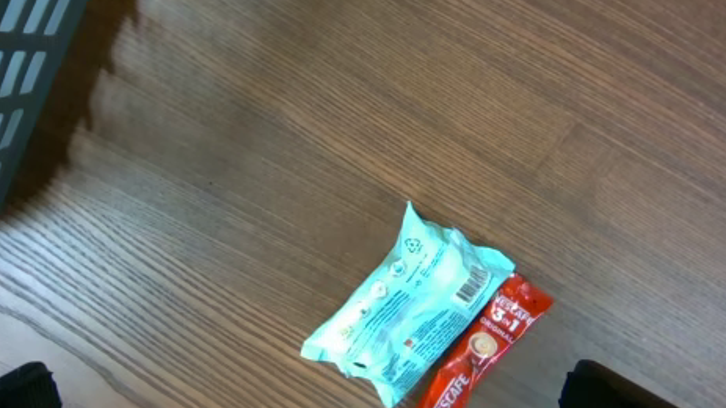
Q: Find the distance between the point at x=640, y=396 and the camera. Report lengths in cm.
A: Estimated at 8.1 centimetres.
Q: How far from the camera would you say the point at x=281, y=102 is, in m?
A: It's 0.329 metres away.
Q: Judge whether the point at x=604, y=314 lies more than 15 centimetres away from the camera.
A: yes
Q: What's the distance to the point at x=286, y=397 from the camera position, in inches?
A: The camera is 14.8 inches from the point at x=286, y=397.
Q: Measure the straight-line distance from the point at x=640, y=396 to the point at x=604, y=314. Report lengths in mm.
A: My estimate is 317 millimetres.
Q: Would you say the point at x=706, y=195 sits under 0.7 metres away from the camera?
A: yes
